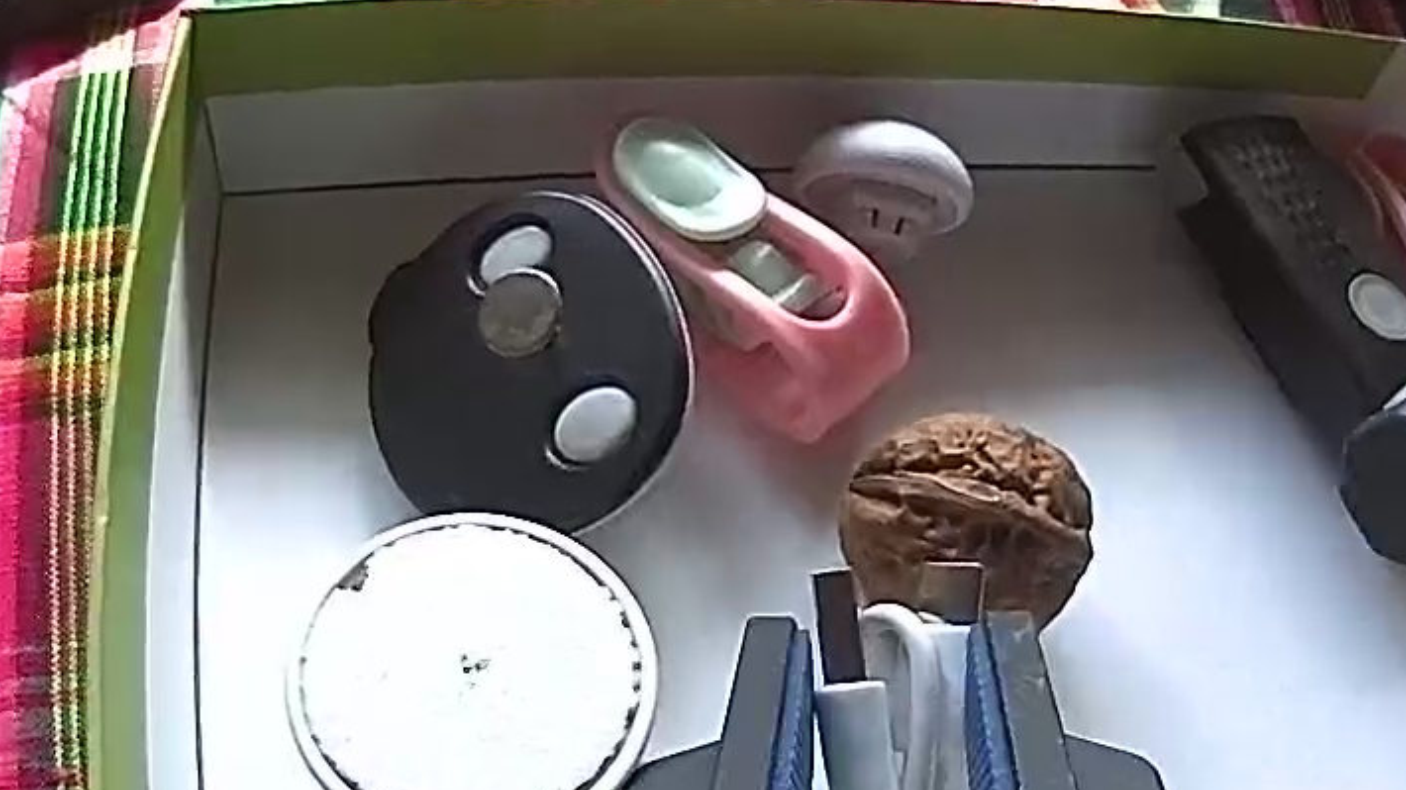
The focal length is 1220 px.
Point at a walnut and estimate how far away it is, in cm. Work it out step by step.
Position in the image: (969, 492)
Edge pixels: (842, 502), (1092, 531)
Apparent size = √((1092 - 842)² + (531 - 502)²) = 252 px
Real size ≈ 3.0 cm
Distance from the camera = focal length × real size / apparent size = 1220 × 3.0 / 252 = 14.5 cm
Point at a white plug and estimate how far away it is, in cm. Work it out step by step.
Position in the image: (884, 173)
Edge pixels: (819, 138), (953, 229)
Apparent size = √((953 - 819)² + (229 - 138)²) = 162 px
Real size ≈ 2.3 cm
Distance from the camera = focal length × real size / apparent size = 1220 × 2.3 / 162 = 17.3 cm
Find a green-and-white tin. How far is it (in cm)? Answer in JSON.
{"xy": [470, 701], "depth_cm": 9.9}
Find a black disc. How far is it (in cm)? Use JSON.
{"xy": [525, 361], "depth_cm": 13.9}
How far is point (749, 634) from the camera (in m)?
0.117
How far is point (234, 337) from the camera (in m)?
0.150
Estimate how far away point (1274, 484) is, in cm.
18.1
